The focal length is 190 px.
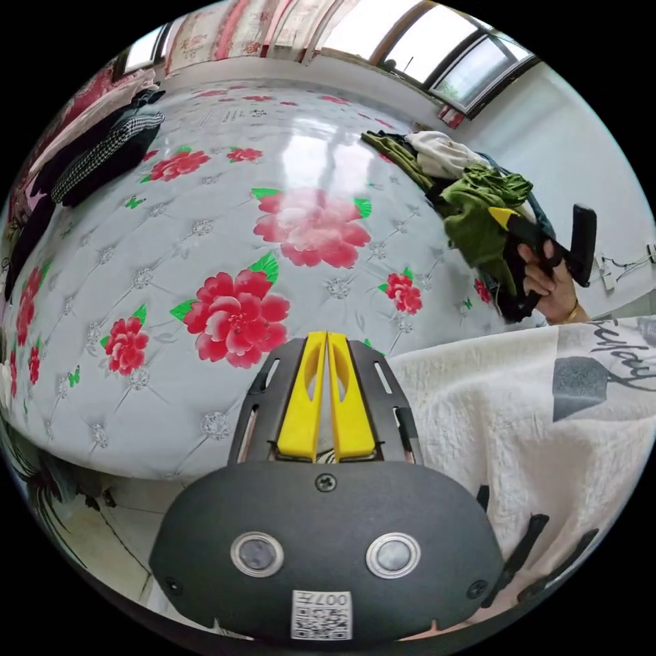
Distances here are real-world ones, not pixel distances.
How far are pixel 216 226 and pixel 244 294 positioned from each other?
148 mm

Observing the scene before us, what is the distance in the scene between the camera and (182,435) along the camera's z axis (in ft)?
0.60

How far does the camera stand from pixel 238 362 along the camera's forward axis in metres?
0.23

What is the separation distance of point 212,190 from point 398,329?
17.92 inches

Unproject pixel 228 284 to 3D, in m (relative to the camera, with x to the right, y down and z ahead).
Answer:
(-0.149, -0.072, 0.255)

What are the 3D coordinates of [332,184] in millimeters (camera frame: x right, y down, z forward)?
(7, -356, 381)

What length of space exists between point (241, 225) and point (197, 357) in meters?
0.23

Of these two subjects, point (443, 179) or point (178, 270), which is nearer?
point (178, 270)

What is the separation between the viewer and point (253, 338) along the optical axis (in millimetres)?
249

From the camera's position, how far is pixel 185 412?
0.19m

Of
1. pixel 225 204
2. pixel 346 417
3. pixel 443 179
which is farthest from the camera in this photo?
pixel 443 179

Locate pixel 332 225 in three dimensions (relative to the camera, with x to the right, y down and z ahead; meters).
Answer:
(0.005, -0.211, 0.341)

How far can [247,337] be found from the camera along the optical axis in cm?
24.6

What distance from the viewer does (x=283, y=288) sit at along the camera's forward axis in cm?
28.0

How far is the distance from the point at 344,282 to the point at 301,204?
0.629 feet

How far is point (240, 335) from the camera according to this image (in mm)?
244

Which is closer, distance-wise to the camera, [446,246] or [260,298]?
[260,298]

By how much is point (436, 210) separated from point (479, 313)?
37.2 cm

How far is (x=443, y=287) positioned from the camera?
1.329 ft

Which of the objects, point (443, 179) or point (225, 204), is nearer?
point (225, 204)

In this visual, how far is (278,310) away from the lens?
0.27 metres

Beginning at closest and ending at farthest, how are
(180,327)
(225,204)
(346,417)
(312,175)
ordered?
(346,417) → (180,327) → (225,204) → (312,175)

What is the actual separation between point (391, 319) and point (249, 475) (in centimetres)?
31.6
